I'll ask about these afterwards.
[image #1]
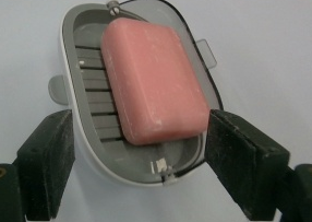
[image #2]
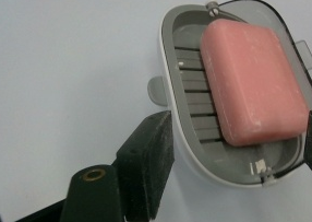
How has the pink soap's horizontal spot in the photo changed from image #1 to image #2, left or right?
Right
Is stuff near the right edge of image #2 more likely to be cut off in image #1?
No
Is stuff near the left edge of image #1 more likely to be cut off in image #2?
No
